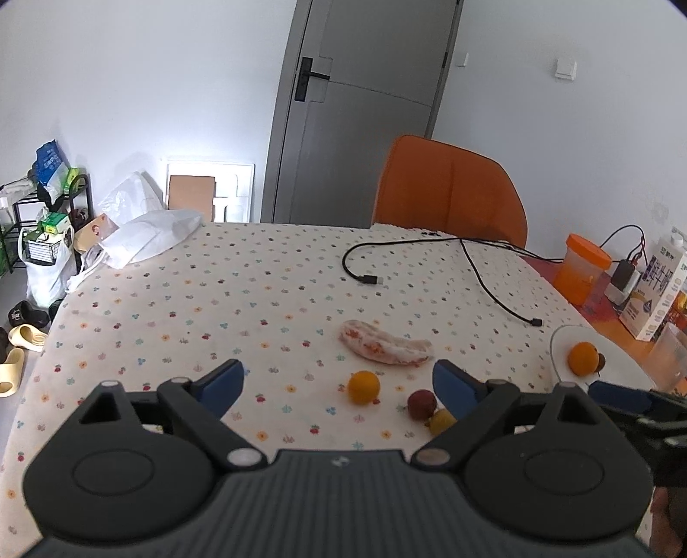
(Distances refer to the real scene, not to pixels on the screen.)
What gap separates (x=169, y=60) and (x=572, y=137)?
1.68 m

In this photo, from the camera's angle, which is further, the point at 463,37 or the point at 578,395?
the point at 463,37

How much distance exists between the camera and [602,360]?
11.30 inches

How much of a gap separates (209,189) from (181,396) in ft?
5.09

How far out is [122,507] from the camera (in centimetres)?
3.6

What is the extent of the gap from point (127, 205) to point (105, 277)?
3.852 feet

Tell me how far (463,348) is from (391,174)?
1.514ft

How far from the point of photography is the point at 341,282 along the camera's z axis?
36.8 centimetres

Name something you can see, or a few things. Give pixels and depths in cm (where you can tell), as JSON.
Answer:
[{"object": "black cable", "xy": [481, 280]}, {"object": "spotted tablecloth", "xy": [214, 310], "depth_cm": 28.1}]

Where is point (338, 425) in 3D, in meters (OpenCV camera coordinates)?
(-0.003, 0.101, 0.207)

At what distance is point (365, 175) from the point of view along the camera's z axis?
5.465 ft

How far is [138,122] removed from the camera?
119.1 cm

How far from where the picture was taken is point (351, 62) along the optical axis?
4.349 feet

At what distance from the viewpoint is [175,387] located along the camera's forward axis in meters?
0.09

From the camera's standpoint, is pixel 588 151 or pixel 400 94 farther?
pixel 400 94

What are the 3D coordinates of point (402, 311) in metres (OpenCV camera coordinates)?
(0.063, 0.034, 0.341)

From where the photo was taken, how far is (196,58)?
1.12 m

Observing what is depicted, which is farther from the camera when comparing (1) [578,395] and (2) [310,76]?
(2) [310,76]
